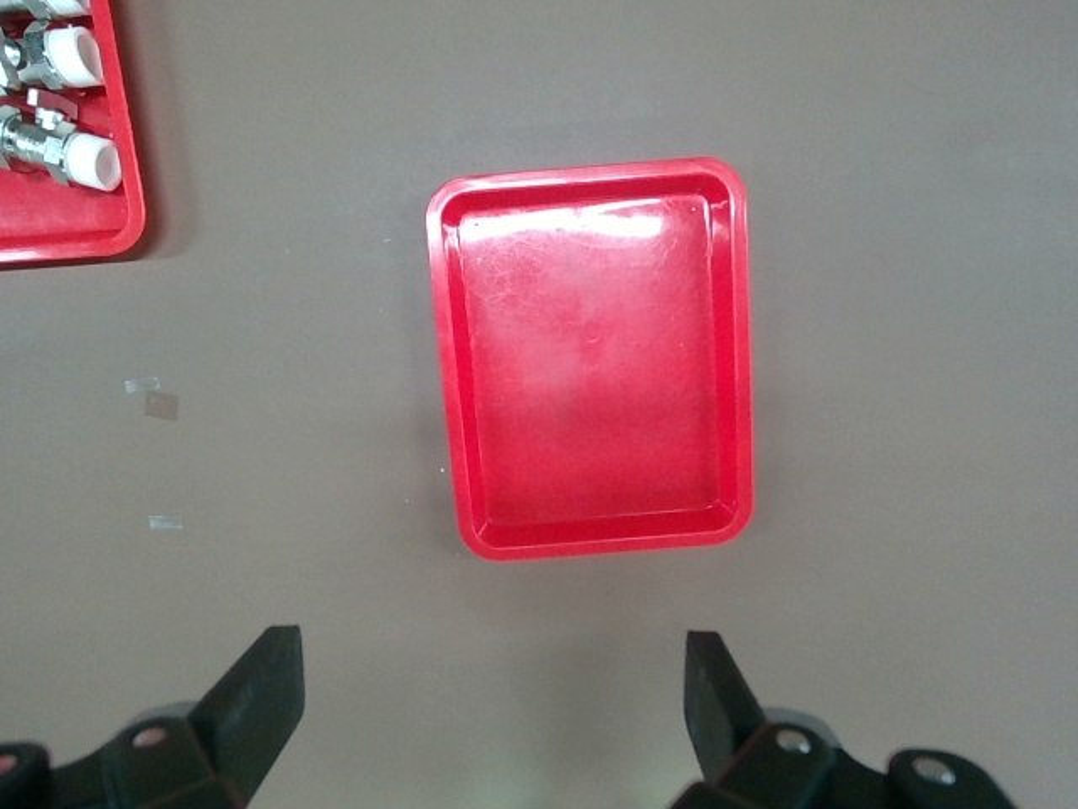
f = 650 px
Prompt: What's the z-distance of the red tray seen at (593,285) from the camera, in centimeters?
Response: 57.3 cm

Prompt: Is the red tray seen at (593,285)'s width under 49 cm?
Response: Yep

